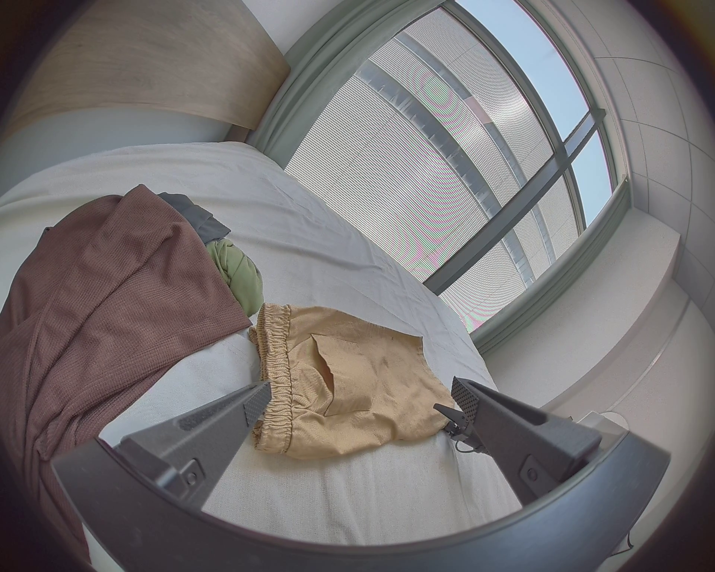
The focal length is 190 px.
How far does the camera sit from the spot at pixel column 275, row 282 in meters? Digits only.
0.345

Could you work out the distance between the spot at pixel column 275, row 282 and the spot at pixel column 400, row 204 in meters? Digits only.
1.058

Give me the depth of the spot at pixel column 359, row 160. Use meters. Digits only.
1.001

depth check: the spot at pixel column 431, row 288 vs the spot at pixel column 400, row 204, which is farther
spot at pixel column 431, row 288

